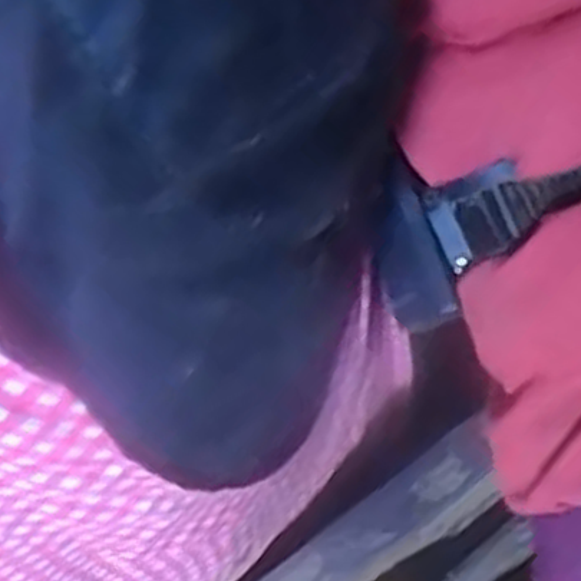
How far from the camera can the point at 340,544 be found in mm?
417

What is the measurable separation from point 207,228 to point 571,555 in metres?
0.256

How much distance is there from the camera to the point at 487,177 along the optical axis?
36.4 centimetres

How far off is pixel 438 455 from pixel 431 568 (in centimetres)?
6.0

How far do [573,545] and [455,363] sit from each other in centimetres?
28.5

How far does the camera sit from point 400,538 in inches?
16.81

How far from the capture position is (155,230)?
18.0 centimetres

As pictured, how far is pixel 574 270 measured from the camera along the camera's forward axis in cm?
34.5

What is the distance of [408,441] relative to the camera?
64.8cm

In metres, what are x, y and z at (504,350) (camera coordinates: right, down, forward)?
(0.078, 0.022, 0.378)

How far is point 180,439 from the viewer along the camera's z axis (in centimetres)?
22.1

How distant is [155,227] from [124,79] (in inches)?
1.09

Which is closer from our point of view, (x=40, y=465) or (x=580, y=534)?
(x=40, y=465)

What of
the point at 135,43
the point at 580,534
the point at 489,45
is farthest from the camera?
the point at 580,534

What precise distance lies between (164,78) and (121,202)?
21 millimetres

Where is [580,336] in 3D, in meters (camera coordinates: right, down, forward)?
(0.099, 0.016, 0.349)

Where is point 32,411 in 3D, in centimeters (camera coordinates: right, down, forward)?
(-4.6, 2.2, 19.0)

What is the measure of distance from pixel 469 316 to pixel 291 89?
219mm

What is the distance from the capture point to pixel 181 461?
22.8 cm

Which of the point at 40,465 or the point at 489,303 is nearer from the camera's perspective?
the point at 40,465

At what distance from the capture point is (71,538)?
260mm

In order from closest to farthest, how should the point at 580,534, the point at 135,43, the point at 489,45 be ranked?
the point at 135,43
the point at 489,45
the point at 580,534

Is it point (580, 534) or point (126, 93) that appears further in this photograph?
point (580, 534)
